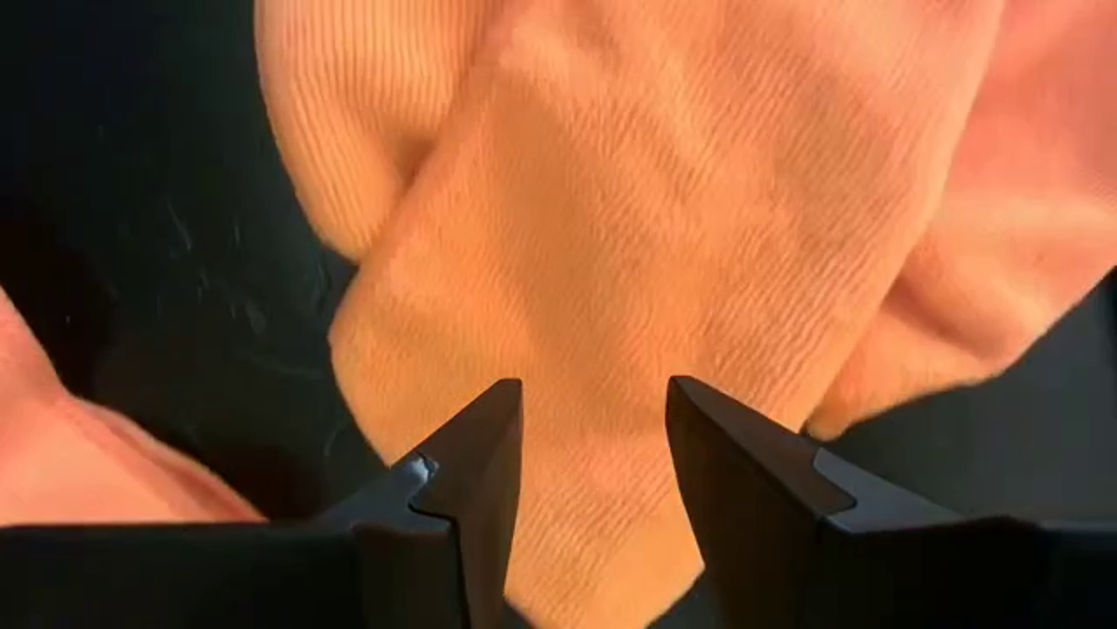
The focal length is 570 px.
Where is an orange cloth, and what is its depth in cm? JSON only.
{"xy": [761, 194], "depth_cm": 13.6}
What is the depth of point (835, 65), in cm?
13.1
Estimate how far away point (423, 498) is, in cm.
6.2
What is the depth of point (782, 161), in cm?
13.4
